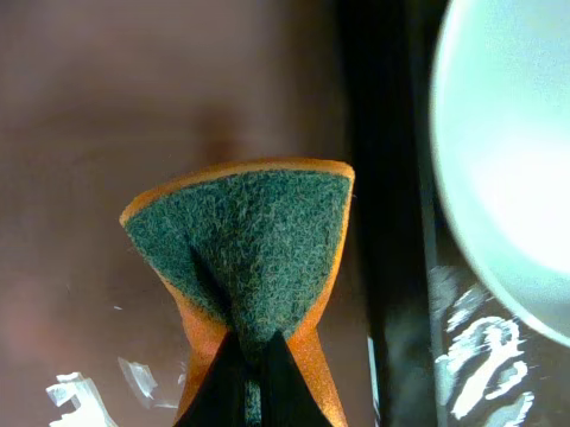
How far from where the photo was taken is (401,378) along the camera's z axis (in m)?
0.143

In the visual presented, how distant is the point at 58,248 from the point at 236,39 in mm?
99

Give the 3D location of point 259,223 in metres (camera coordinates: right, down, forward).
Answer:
(-0.006, 0.002, 0.084)

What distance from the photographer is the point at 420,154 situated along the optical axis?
0.400 feet

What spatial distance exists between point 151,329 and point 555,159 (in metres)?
0.172

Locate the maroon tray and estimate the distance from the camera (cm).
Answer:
(20,178), 12.9 cm

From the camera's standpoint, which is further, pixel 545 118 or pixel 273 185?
pixel 545 118

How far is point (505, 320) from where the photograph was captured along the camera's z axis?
167mm

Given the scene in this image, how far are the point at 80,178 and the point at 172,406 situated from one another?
0.095m

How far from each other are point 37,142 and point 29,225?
30 millimetres

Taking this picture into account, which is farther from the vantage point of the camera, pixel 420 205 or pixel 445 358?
pixel 445 358

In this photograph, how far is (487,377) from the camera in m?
0.168

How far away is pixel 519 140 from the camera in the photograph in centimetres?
15.6

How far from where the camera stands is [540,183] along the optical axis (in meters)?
0.160

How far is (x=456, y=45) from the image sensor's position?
0.139 metres

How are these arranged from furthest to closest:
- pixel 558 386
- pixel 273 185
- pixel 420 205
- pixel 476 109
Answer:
pixel 558 386
pixel 476 109
pixel 420 205
pixel 273 185

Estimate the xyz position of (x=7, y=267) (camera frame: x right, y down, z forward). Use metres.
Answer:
(-0.101, 0.020, 0.132)

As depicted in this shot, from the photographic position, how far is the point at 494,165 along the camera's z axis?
0.155 meters

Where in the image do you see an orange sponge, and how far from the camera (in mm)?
(246, 242), 84 mm
